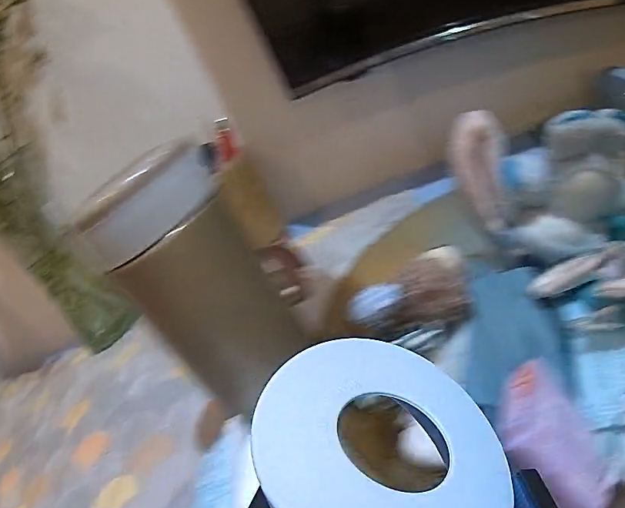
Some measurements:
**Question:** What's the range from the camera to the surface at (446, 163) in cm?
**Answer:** 56 cm

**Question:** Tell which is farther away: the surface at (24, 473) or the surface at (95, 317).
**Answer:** The surface at (95, 317)

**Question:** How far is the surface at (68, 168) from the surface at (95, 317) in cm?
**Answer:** 21 cm

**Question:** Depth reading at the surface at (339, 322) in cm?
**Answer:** 28 cm

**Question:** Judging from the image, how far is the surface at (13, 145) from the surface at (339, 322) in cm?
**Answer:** 50 cm

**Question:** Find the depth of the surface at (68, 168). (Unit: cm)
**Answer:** 58 cm

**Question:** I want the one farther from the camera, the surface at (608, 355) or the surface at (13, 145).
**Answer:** The surface at (13, 145)

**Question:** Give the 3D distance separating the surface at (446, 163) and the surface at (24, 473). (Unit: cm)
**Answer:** 64 cm

